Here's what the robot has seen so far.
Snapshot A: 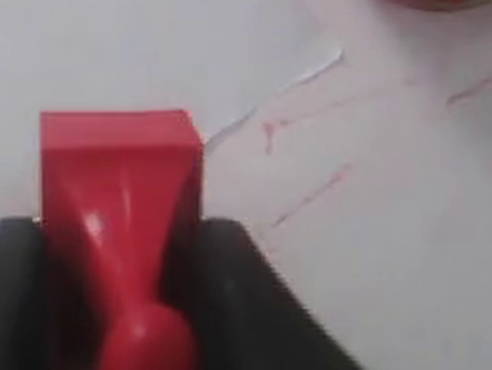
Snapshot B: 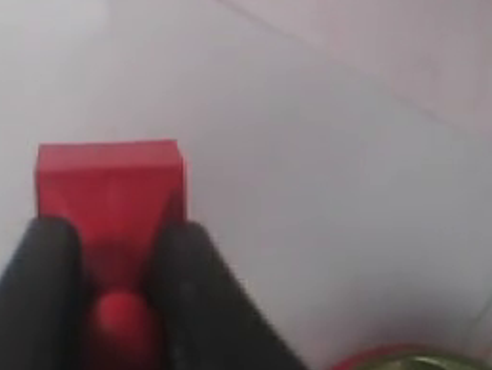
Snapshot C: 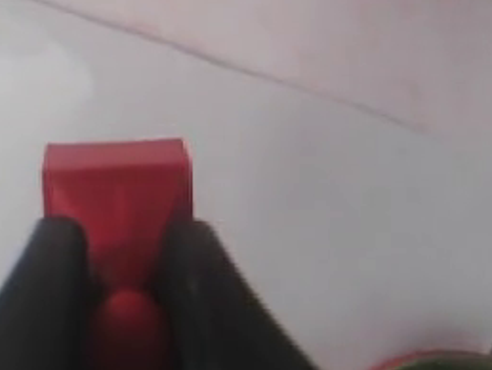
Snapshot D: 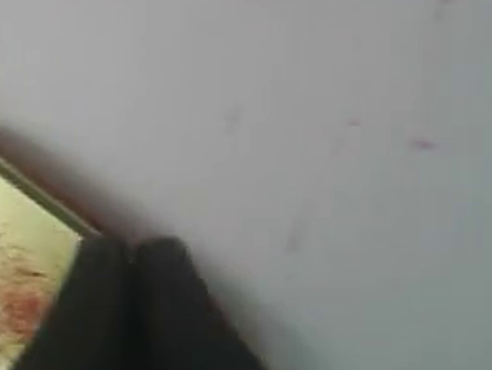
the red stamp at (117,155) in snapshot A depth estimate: 11.6 centimeters
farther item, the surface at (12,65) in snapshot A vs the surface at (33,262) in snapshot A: The surface at (12,65) in snapshot A
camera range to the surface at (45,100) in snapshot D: 27.0 centimeters
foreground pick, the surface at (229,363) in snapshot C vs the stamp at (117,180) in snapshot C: The surface at (229,363) in snapshot C
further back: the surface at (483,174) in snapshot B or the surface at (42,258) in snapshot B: The surface at (483,174) in snapshot B
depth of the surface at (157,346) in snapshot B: 10.9 centimeters
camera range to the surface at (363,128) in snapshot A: 22.8 centimeters
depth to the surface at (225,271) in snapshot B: 11.1 centimeters
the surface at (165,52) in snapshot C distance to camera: 18.8 centimeters
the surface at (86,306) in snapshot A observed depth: 11.5 centimeters
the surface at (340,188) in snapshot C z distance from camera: 19.4 centimeters
